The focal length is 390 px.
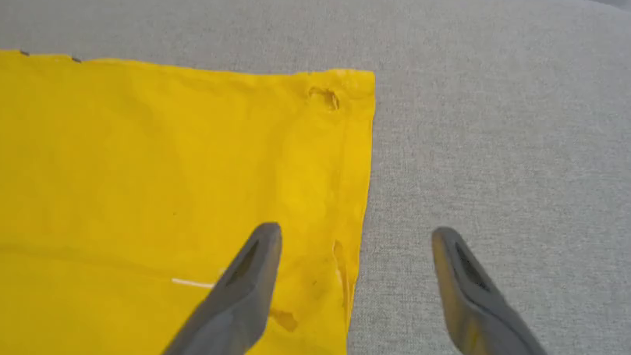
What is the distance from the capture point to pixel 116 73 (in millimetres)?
260

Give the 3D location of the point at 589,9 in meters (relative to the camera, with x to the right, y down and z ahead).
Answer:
(0.255, -0.157, 0.346)

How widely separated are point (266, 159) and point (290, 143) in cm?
1.7

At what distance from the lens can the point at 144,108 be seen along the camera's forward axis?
24.3 centimetres

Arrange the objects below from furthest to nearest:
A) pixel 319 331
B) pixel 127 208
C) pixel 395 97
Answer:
pixel 395 97, pixel 127 208, pixel 319 331

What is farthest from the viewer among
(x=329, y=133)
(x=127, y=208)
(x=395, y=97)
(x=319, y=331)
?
(x=395, y=97)

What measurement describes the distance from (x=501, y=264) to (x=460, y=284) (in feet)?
0.395

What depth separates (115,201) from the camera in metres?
0.205

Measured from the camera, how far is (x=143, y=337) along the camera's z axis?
16.5 cm

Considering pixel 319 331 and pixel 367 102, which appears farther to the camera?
pixel 367 102

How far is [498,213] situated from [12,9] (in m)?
0.404

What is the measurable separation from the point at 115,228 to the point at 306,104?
12.3 centimetres

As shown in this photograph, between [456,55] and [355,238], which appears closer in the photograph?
[355,238]

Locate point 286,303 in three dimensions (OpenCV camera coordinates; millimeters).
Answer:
(-12, 56, 168)

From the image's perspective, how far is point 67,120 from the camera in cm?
23.9

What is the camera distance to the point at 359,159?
0.711 feet

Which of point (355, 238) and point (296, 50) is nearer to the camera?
point (355, 238)

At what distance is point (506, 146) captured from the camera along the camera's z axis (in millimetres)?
229

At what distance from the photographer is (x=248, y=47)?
288 millimetres

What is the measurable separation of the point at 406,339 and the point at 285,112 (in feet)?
0.469

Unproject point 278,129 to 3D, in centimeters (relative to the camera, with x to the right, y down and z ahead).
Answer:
(-2.1, -2.8, 22.9)

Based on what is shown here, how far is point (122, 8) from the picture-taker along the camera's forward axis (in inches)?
12.91

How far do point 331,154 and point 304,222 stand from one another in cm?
4.6
